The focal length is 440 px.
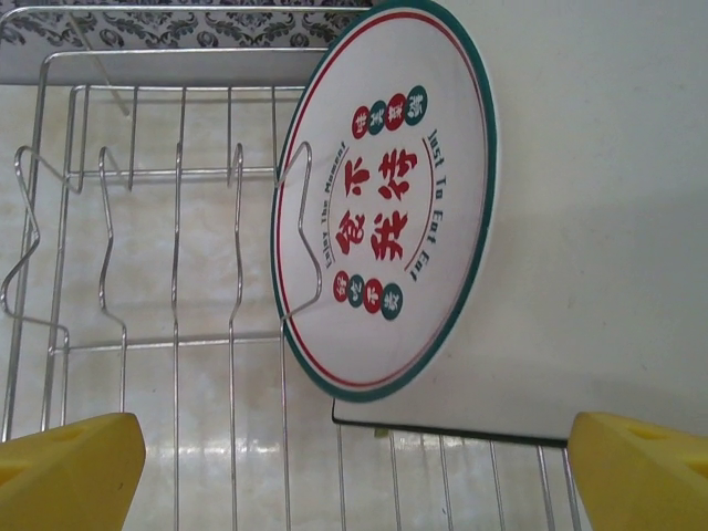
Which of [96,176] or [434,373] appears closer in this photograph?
[434,373]

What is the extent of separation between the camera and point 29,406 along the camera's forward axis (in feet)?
0.852

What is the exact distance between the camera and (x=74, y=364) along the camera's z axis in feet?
0.877

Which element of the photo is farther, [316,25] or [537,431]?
[316,25]

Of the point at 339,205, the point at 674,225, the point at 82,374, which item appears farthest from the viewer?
the point at 82,374

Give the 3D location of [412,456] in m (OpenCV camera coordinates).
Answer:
(0.036, 0.117, 0.272)

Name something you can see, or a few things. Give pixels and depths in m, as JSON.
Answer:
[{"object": "dish rack", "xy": [177, 221], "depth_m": 0.292}, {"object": "plain white square plate", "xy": [586, 221], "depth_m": 0.136}]

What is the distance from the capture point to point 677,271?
4.24 inches

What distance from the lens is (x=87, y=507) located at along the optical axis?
2.99 inches

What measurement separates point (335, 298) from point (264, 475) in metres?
0.122

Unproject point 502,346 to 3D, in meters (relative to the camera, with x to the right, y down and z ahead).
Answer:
(0.055, 0.028, 0.161)

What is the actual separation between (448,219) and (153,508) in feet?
0.783

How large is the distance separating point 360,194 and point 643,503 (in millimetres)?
171

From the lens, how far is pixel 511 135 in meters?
0.161

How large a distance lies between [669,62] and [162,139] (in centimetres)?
29.3

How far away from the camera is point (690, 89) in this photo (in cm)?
10.8

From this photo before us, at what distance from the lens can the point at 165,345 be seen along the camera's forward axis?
0.275 meters

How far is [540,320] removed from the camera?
14.8 cm
